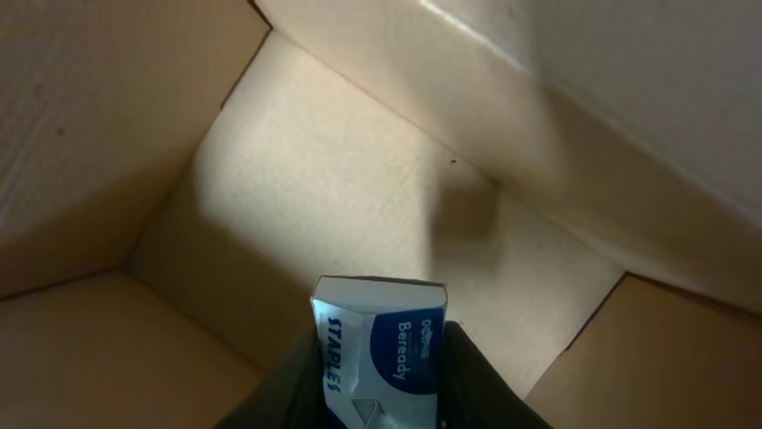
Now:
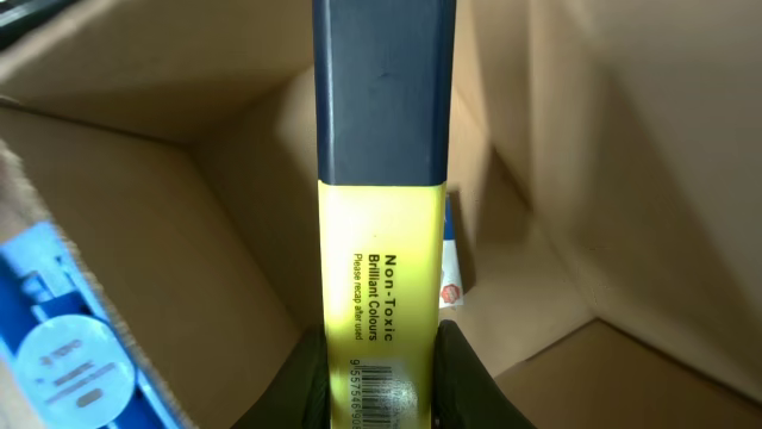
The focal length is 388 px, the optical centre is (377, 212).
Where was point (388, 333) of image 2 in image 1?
moved
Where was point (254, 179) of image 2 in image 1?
[200, 269]
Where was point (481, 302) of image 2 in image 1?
[486, 304]
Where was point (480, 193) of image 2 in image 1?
[435, 188]
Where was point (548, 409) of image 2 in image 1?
[598, 410]
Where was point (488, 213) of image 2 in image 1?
[453, 206]
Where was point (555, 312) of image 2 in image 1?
[574, 284]
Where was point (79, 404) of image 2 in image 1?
out of view
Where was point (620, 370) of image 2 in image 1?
[666, 336]
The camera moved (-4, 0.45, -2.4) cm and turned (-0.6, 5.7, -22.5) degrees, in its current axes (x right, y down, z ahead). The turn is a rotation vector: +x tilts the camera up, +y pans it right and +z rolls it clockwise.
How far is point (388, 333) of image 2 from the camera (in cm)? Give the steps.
Match in image 1: it moved, so can't triangulate
Estimated depth: about 6.9 cm
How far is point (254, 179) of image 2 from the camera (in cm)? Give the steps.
Match in image 1: (200, 269)
Lens distortion: small
Without the rotation = (200, 269) rotated by (0.6, -5.7, 22.5) degrees = (144, 184)
Shift in x = 144 - 254 = -110 px
Pixels from centre = 144 - 377 = -233 px
Depth = (focal length * move right - pixels from centre * move ahead) / shift = (388 * (-4) - (-233) * (-2.4)) / (-110) = (-1552 - 559.2) / (-110) = -2111.2 / (-110) = 19.2 cm
